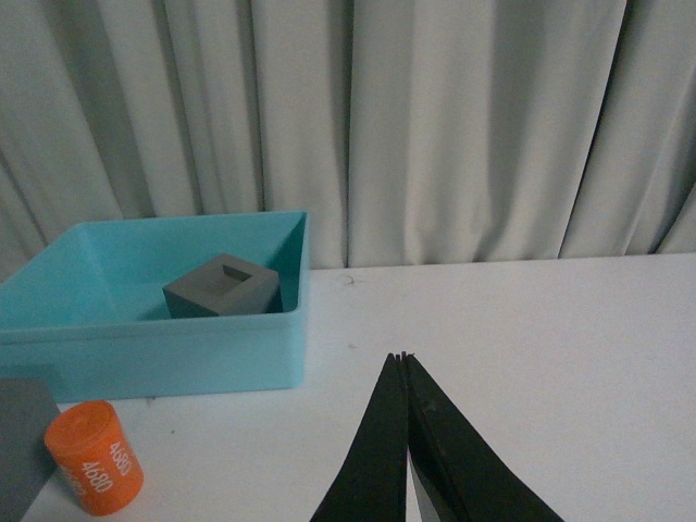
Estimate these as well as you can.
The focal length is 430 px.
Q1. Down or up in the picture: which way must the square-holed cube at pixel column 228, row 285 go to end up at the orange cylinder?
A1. down

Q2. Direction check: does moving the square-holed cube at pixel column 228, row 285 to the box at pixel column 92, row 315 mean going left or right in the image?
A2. left

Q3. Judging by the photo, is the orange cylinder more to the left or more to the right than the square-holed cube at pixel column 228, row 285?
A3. left

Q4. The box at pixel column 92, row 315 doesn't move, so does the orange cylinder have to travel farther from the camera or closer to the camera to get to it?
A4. farther

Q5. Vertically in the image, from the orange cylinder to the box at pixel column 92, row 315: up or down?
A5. up

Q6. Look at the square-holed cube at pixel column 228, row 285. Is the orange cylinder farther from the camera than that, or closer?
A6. closer

